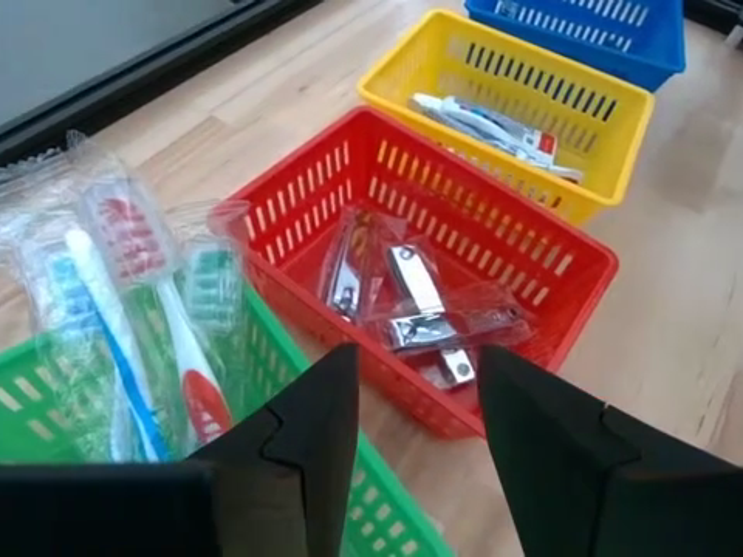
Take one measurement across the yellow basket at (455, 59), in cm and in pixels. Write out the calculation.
Physical size ≈ 15.9 cm
Opposite edges: (406, 37), (631, 170)
Size in pixels = √((631 - 406)² + (170 - 37)²) = 261 px
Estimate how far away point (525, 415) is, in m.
0.079
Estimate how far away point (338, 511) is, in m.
0.082
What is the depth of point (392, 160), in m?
0.272
